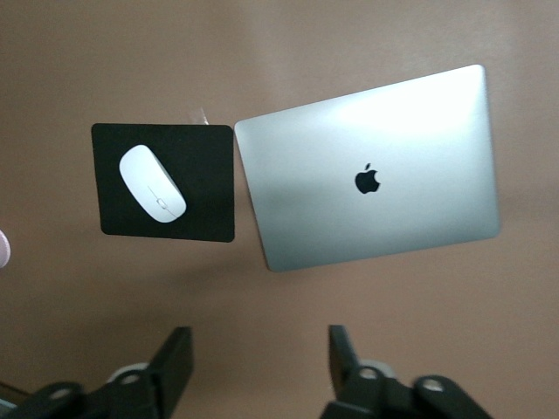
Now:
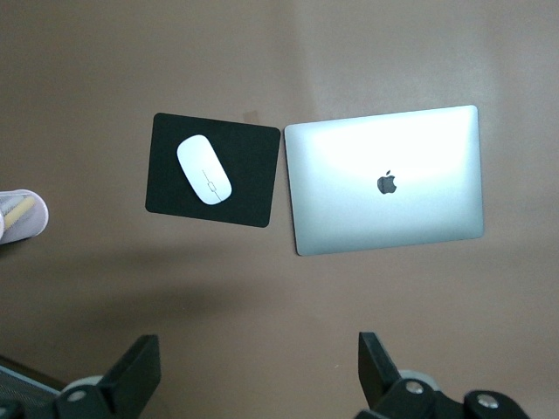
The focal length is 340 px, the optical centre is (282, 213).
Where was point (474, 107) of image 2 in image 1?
[480, 67]
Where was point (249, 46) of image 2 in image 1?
[180, 28]
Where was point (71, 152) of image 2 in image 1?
[17, 177]
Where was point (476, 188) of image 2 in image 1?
[487, 174]
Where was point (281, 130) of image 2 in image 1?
[233, 128]
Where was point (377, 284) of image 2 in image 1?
[367, 297]
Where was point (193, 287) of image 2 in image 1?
[165, 310]
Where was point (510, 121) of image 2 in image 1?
[533, 79]
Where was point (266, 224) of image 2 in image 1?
[232, 239]
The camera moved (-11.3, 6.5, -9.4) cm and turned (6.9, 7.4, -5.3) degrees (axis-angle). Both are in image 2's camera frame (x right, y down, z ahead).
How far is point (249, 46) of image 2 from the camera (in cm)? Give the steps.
In image 1: (180, 28)
Lens distortion: small
Corrected for the turn = (180, 28) rotated by (-6.9, -7.4, 5.3) degrees = (153, 61)
Parallax in x = 153 − 249 = -96 px
Pixels from centre = 153 − 282 = -129 px
Depth = (focal length × move right − pixels from centre × move ahead) ÷ parallax = (340 × (-11.3) − (-129) × (-9.4)) ÷ (-96) = (-3842 − 1212.6) ÷ (-96) = -5054.6 ÷ (-96) = 52.7 cm
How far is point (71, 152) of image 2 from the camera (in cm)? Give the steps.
In image 1: (17, 177)
Lens distortion: small
Corrected for the turn = (17, 177) rotated by (-6.9, -7.4, 5.3) degrees = (-55, 187)
Parallax in x = -55 − 71 = -126 px
Pixels from centre = -55 − 282 = -337 px
Depth = (focal length × move right − pixels from centre × move ahead) ÷ parallax = (340 × (-11.3) − (-337) × (-9.4)) ÷ (-126) = (-3842 − 3167.8) ÷ (-126) = -7009.8 ÷ (-126) = 55.6 cm
